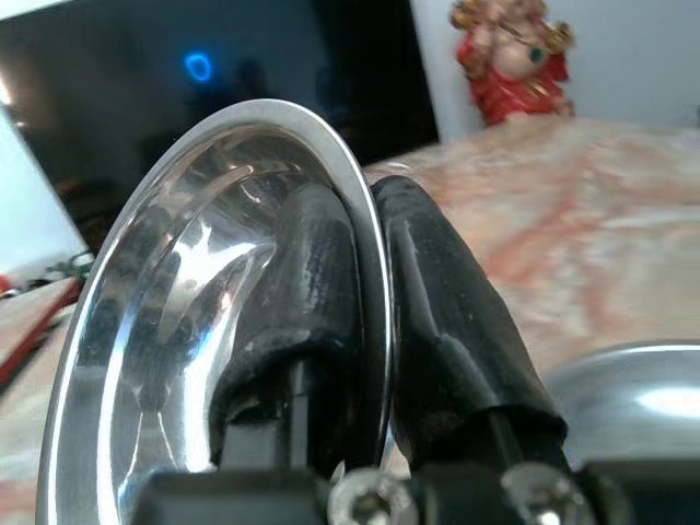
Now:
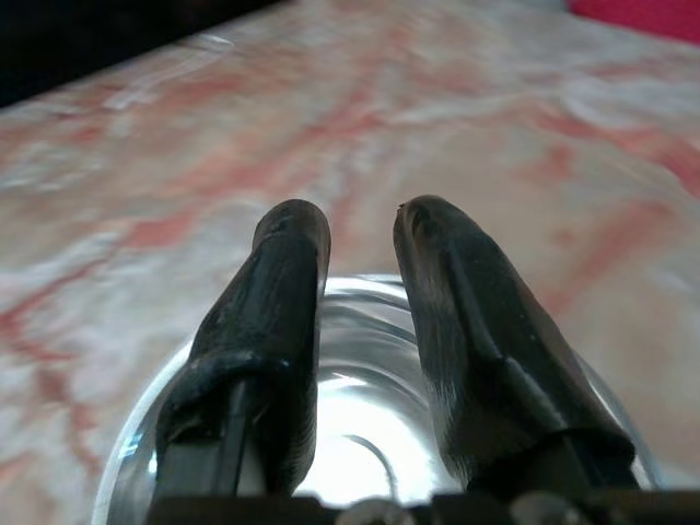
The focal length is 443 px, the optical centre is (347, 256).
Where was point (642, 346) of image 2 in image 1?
out of view
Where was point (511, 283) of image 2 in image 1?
on the gripper
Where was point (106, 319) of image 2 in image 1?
hidden
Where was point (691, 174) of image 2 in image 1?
out of view
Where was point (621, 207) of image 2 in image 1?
out of view
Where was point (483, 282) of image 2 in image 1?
on the gripper
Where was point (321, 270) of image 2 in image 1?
on the gripper
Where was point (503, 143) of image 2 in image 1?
out of view
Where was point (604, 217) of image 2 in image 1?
out of view
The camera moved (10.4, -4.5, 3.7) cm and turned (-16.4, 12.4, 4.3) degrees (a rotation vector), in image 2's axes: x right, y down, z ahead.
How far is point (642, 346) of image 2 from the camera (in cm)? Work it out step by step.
Match in image 1: out of view, so can't triangulate
Estimated depth ≈ 19.4 cm
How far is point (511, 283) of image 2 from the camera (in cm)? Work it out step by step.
Match in image 1: it moves with the camera, so can't triangulate
Estimated depth ≈ 6.6 cm
